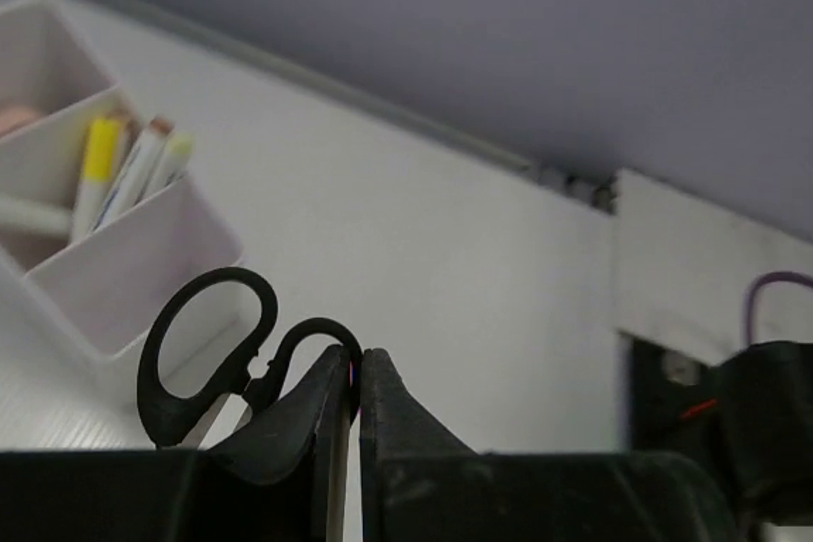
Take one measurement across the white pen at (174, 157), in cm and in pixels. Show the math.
Physical size ≈ 3.1 cm
Endpoints: (160, 189), (185, 134)
Size in the image = √((185 − 160)² + (189 − 134)²) = 60 px
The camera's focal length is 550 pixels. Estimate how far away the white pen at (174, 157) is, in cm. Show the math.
Distance from the camera = focal length × physical size ÷ size in the image = 550 × 3.1 ÷ 60 = 28.4 cm
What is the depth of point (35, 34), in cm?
27.4
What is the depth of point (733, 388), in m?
0.291
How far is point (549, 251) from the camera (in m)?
0.461
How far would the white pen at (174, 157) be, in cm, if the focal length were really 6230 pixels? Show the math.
Distance from the camera = focal length × physical size ÷ size in the image = 6230 × 3.1 ÷ 60 = 321.9 cm
